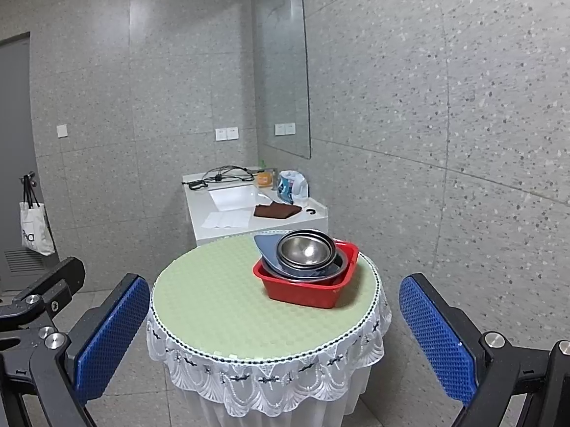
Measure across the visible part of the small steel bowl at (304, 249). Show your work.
True span ≈ 13.2 cm
Opposite edges: (277, 249), (335, 249)
Span in the image = 335 - 277 = 58 px
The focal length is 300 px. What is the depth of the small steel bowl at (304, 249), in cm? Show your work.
Depth = focal length · true span / span in the image = 300 · 13.2 / 58 = 68.3 cm
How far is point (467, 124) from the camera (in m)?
0.586
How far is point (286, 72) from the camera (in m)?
1.540
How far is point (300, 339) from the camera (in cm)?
53.1
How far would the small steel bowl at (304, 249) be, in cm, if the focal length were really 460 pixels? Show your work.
Depth = focal length · true span / span in the image = 460 · 13.2 / 58 = 104.7 cm
